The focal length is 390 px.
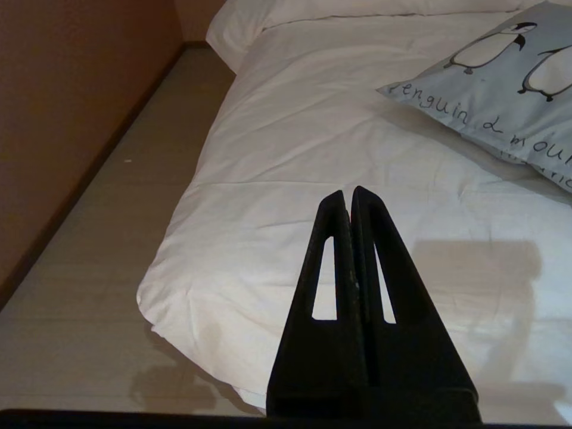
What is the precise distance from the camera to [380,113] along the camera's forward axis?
65.2 centimetres

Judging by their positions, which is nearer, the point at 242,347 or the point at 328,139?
the point at 242,347

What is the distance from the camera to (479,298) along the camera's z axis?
402mm

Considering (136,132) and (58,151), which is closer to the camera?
(58,151)

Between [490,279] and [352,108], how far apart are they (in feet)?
1.24

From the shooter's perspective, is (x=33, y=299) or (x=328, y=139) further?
(x=33, y=299)

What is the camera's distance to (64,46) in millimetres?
1440

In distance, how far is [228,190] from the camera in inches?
21.00

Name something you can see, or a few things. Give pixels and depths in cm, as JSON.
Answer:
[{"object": "wall", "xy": [22, 137], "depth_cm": 127.6}, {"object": "comforter", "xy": [409, 197], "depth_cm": 49.5}]

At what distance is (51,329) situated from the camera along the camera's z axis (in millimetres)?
1147

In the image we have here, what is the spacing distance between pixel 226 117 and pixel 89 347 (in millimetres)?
803

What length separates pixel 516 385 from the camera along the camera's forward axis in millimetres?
387

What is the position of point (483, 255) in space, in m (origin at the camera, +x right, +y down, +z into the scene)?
(0.227, 0.047, 0.427)

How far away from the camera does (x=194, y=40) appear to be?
2452 millimetres

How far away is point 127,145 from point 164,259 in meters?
1.39

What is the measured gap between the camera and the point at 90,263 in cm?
129.7

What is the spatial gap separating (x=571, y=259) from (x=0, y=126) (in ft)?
4.72

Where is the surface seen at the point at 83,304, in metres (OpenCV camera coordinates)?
(-0.603, 0.271, 1.194)
